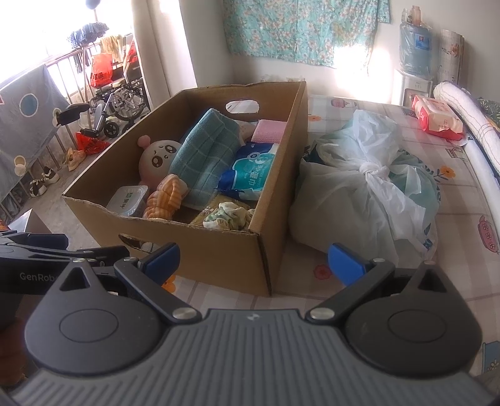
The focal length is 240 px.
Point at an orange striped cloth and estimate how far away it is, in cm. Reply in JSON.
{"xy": [166, 200], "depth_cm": 31.3}
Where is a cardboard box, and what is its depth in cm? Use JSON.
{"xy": [219, 259], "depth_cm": 21.4}
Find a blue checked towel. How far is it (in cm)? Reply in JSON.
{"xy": [203, 153], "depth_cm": 37.8}
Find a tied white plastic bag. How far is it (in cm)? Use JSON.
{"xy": [369, 184], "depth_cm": 24.2}
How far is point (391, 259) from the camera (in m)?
0.230
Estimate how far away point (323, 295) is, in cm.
24.3
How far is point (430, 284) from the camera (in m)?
0.063
